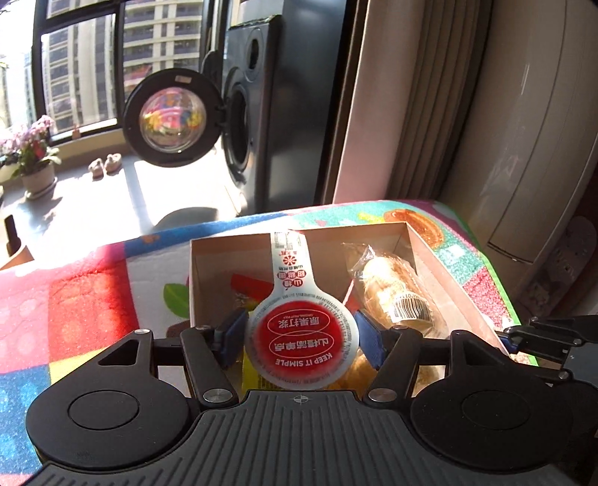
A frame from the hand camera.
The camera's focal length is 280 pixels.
In the real scene, point (342, 43) and point (411, 187) are separated by 13.1 inches, point to point.
The distance from point (89, 195) to point (487, 47) is 73.6 inches.
Of point (484, 153) and point (89, 195), the one in front from the camera's view is point (484, 153).
Point (273, 366) sits 4.7 inches from the camera.
Measured from the camera, point (88, 98) is 54.9 inches away.
The straight-line distance between point (484, 153) and point (88, 98) is 91.9 inches.
